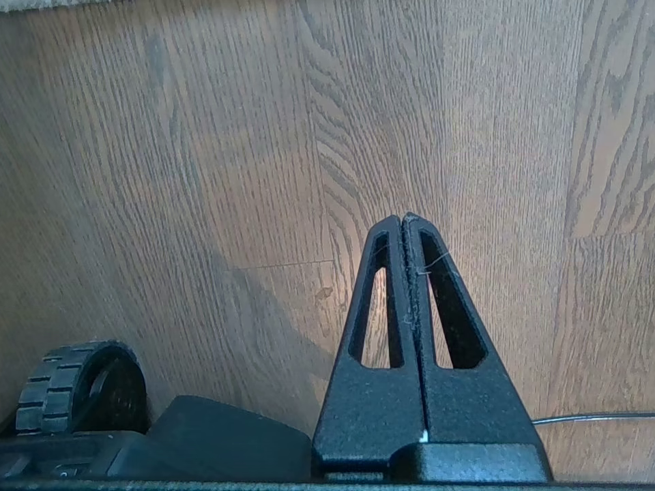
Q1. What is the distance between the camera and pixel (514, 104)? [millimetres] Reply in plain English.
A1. Seen from the camera, pixel (514, 104) lies at a depth of 400mm.

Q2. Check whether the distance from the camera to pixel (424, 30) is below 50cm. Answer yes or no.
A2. yes

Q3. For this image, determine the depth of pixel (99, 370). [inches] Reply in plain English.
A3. Along the camera's viewing axis, pixel (99, 370) is 19.1in out.

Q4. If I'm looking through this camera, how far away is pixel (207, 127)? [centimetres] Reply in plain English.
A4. Pixel (207, 127) has a depth from the camera of 43.9cm.

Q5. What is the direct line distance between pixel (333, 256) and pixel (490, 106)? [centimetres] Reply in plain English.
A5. In the real scene, pixel (333, 256) and pixel (490, 106) are separated by 22.0cm, point to point.

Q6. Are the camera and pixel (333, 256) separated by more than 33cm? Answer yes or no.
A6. yes

